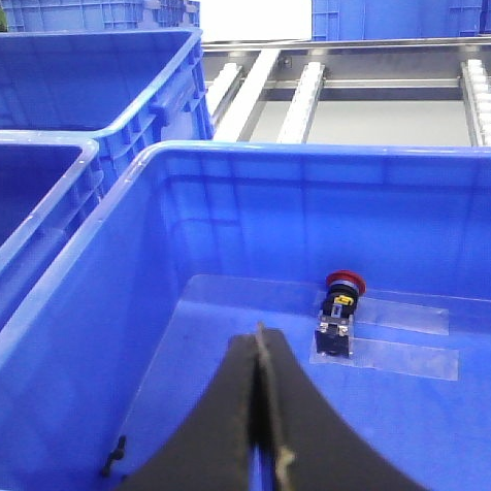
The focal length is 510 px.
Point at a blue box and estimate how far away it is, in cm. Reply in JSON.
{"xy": [340, 17], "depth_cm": 135.2}
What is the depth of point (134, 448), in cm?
40.7
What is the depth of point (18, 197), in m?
0.547
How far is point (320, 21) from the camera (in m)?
1.369
